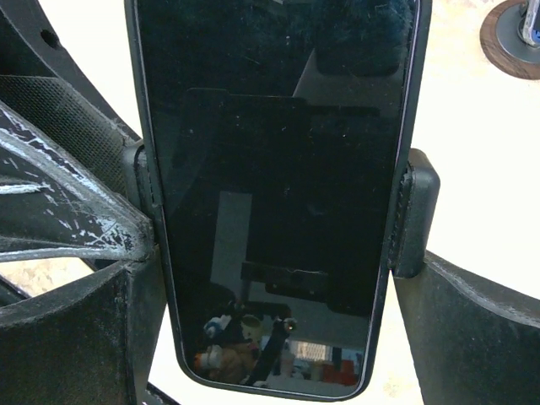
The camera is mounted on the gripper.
The depth of pixel 267,178 is 10 centimetres.
Along the camera's viewing axis, pixel 256,334 is 13 centimetres out.
The distance of pixel 40,35 from pixel 164,131 is about 8 centimetres.
Between pixel 267,238 and pixel 384,40, the one lying at greater depth is pixel 267,238.
